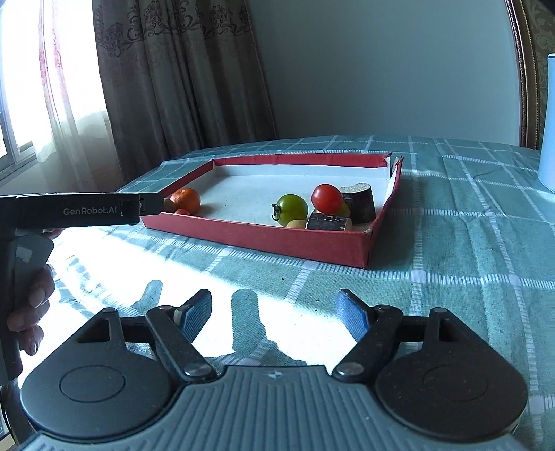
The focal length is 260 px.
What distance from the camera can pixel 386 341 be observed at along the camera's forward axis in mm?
67

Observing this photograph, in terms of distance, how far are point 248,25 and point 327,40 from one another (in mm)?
470

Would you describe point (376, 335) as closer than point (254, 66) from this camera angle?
Yes

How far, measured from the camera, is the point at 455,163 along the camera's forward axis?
343 millimetres

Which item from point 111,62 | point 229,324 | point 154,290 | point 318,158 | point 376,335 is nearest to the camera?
point 376,335

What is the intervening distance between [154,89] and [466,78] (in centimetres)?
121.4

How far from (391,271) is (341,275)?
1.58 inches

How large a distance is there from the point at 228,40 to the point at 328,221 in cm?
127.8

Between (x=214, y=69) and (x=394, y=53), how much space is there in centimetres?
82.7

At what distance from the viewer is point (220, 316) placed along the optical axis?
0.19 metres

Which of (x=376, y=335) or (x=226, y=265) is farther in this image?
(x=226, y=265)

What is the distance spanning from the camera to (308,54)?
1014mm

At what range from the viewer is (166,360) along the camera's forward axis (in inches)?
2.43

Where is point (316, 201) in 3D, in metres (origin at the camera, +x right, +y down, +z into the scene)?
(0.036, -0.025, 0.216)

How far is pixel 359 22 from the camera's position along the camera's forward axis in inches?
30.87

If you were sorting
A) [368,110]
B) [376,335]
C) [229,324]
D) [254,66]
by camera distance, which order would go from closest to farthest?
[376,335] → [229,324] → [368,110] → [254,66]

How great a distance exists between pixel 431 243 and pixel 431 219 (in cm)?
4.4

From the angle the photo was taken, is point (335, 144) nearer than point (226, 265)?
No

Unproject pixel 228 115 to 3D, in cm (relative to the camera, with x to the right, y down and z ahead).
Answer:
(-21.9, -55.8, 116.1)

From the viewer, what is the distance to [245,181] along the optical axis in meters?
0.41

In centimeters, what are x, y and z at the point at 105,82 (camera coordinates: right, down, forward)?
(-61.6, -54.5, 68.7)

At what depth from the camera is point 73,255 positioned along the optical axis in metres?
0.32

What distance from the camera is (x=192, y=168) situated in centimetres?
58.1
